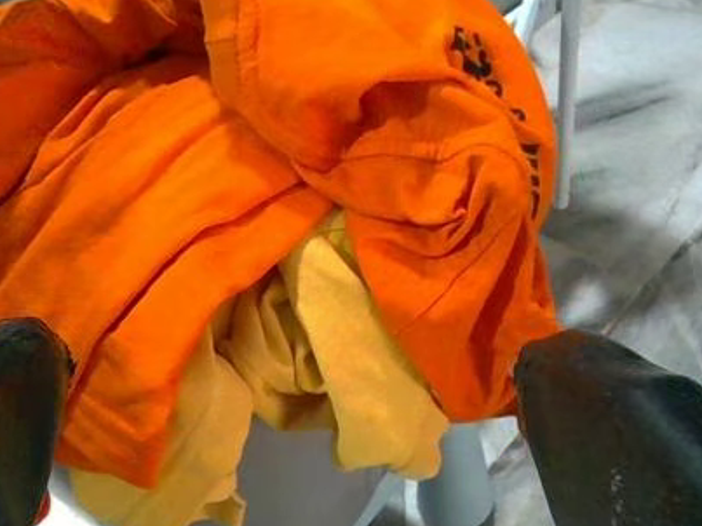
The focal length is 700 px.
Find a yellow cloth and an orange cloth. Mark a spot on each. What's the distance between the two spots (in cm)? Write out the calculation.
Yellow cloth: at (302, 354), depth: about 25.9 cm
Orange cloth: at (143, 133), depth: about 27.4 cm
Offset across the image: about 10.6 cm
Depth offset = 27.4 - 25.9 = 1.5 cm
Straight-line distance = sqrt(offset across the image^2 + depth offset^2) = sqrt(10.6^2 + 1.5^2) = 10.7 cm
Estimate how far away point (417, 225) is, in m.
0.24
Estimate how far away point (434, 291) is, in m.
0.24
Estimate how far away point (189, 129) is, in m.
0.27
